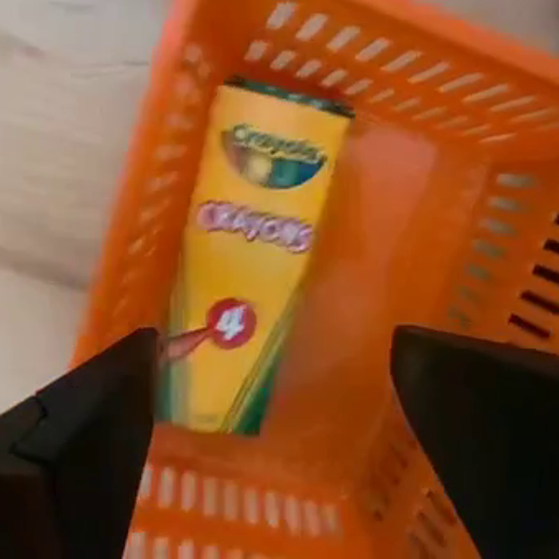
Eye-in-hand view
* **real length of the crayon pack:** 9.3 centimeters
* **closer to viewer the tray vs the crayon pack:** The crayon pack
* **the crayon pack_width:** 3.3 centimeters
